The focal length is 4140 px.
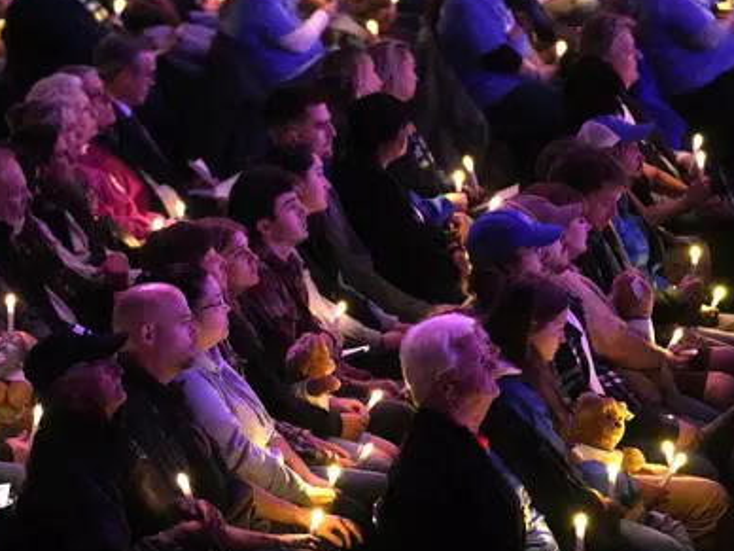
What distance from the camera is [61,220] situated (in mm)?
14135

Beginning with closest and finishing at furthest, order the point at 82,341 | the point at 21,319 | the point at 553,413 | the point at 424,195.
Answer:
1. the point at 82,341
2. the point at 553,413
3. the point at 21,319
4. the point at 424,195

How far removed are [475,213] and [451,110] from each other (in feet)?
7.21

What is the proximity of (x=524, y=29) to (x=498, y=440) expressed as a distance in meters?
10.1

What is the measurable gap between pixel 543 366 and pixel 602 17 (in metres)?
6.37

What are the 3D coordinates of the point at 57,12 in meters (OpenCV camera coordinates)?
(-1.30, -1.11, 17.40)

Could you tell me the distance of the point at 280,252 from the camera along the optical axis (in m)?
12.8

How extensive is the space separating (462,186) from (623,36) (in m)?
1.25

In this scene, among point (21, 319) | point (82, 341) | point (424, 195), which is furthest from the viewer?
point (424, 195)

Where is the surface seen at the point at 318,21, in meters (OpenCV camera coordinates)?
(-0.21, -1.09, 17.82)

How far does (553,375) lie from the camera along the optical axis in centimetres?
1081

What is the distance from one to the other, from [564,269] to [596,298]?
13 centimetres

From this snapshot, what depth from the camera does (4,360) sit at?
1144 cm

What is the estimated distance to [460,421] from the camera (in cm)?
880

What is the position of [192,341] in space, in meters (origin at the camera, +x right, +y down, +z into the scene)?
(-0.42, 0.16, 9.94)

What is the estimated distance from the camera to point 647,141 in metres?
16.4

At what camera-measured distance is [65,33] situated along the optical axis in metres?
17.3

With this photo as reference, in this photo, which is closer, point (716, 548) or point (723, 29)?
point (716, 548)

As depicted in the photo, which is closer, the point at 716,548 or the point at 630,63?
the point at 716,548

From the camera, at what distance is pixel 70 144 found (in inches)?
582

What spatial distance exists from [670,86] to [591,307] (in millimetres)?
6093

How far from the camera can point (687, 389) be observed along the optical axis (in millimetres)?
12954

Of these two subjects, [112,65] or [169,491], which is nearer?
[169,491]
